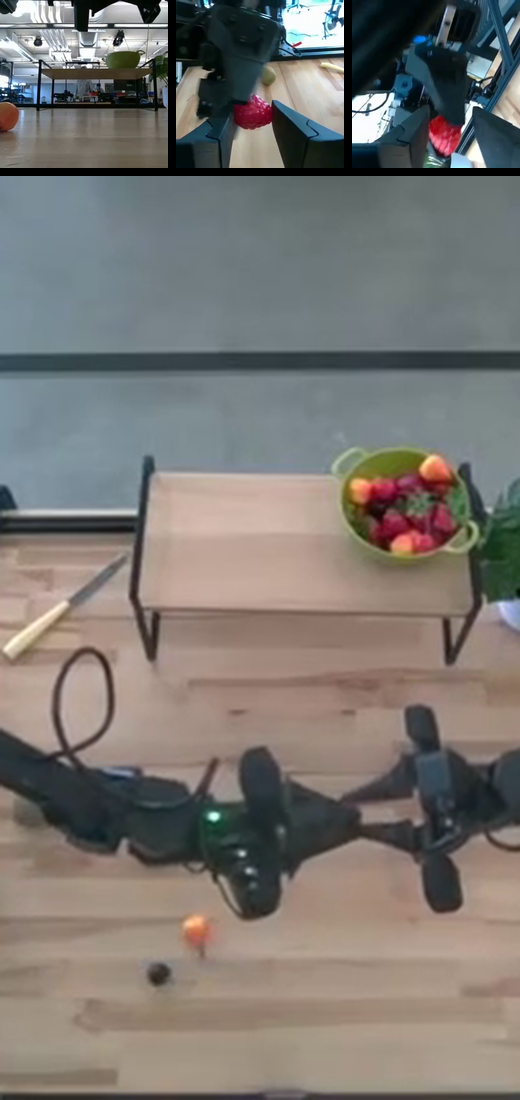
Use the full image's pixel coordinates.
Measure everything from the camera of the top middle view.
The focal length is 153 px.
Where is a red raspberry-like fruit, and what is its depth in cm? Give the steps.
Location: (252, 112)
Endpoints: (248, 101), (257, 128)
Size in the image = sqrt((257 - 248)^2 + (128 - 101)^2) = 28 px
Physical size ≈ 1.9 cm
Depth = focal length * physical size / size in the image = 153 * 1.9 / 28 = 10.4 cm
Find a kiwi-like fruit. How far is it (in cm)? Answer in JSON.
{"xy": [269, 75], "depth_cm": 48.3}
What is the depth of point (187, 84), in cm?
53.8
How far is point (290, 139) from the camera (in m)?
0.077
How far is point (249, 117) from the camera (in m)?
0.098
